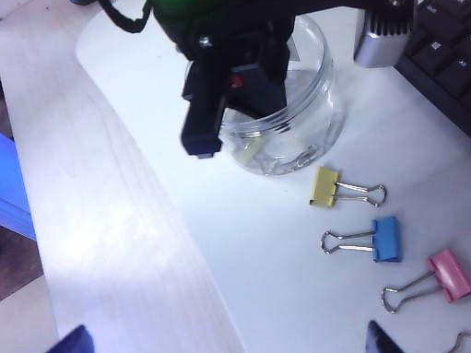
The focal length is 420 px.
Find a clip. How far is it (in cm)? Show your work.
Pixel: (444, 265)
Edge pixels: (387, 310), (462, 268)
Size in pixels = √((462 − 387)² + (310 − 268)²) = 86 px
Actual size ≈ 4.7 cm
Depth = focal length × actual size / size in pixels = 420 × 4.7 / 86 = 23.0 cm
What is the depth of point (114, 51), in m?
0.426
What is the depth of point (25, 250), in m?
1.326
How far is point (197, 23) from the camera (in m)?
0.199
